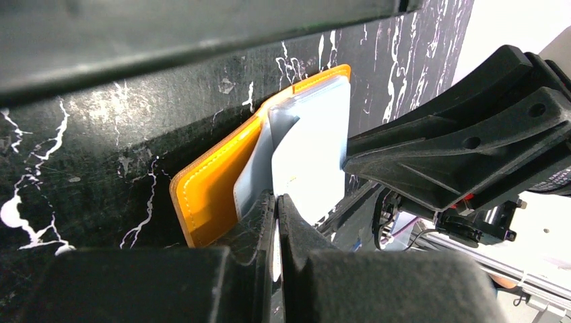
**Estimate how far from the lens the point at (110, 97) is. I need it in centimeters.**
Around 9.6 cm.

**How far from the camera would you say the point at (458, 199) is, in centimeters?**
Around 20.1 cm.

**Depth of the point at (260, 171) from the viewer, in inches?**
Around 6.1 in.

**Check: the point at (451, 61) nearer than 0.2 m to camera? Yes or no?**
No.

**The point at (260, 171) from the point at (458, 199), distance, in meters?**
Around 0.144 m.

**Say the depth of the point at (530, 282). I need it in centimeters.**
Around 64.1 cm.

